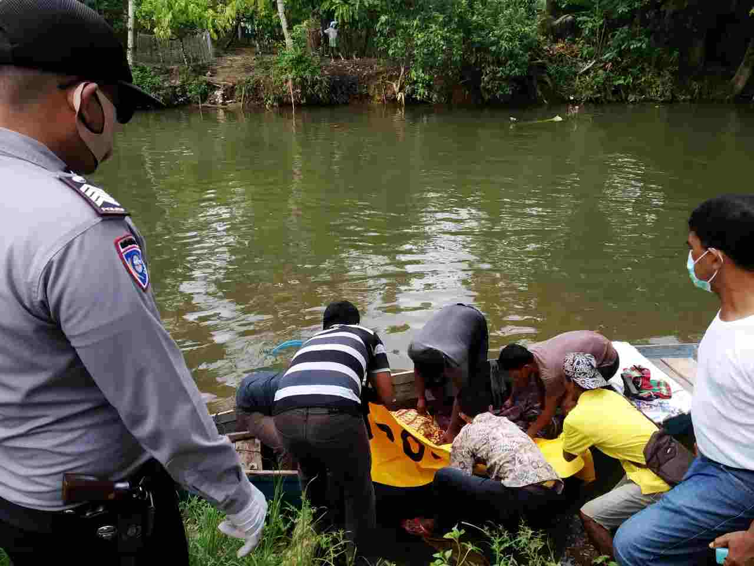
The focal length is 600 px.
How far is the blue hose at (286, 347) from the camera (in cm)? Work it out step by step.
Edges: (271, 350), (303, 341)
Real size ≈ 27.9 cm
Size in the image = √((303 − 271)² + (350 − 341)²) = 33 px
Depth = focal length × real size ÷ size in the image = 600 × 27.9 ÷ 33 = 507.3 cm
